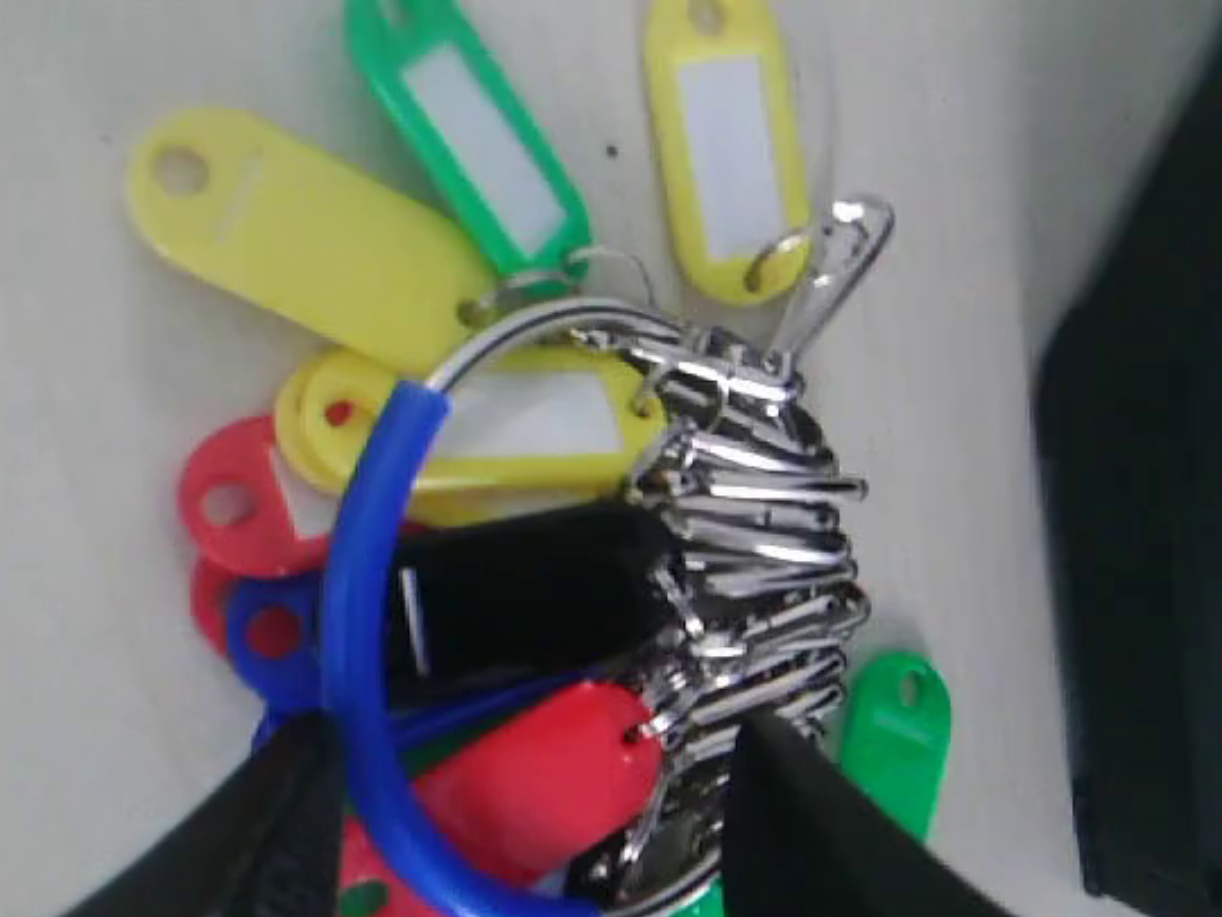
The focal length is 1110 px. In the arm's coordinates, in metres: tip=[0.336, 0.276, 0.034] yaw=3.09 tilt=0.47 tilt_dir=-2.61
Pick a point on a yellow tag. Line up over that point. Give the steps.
Yellow tag: at (243, 204)
Spot straight below the gripper: (486, 746)
Error right in the picture ≈ -0.026 m
Error up in the picture ≈ 0.064 m
Picture right, in the arm's axes = (cos(yaw), sin(yaw)) = (cos(3.09), sin(3.09)) = (-0.999, 0.052)
Picture up, in the arm's axes = (-sin(yaw), cos(yaw)) = (-0.052, -0.999)
Move = error right × picture right + error up × picture up = -0.026 × (-0.999, 0.052) + 0.064 × (-0.052, -0.999) = (0.023, -0.065) m
New position = tip + move = (0.336, 0.276) + (0.023, -0.065) = (0.359, 0.211) m
Length of the move = √(0.023² + (-0.065)²) = 0.069 m
Lined up already (within 0.02 m)? 0.069 ≥ 0.02, so no
